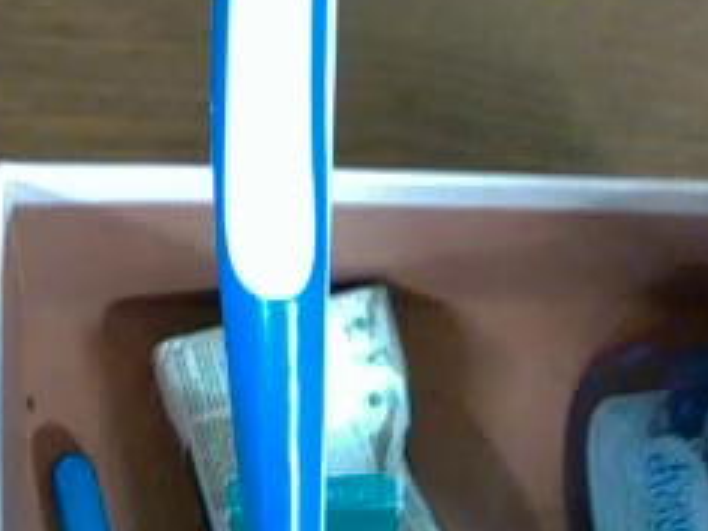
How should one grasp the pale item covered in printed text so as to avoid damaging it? Gently, without squeezing hard.
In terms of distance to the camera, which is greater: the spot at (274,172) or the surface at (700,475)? The surface at (700,475).
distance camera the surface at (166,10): 26.6 cm.
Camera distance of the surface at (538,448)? 25.9 cm.
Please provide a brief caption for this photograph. A long blue-and-white object appears in the foreground, with several assorted items below it.
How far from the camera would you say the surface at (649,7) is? 31.0 cm.
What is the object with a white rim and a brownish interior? It is an open container, such as a box or tray.
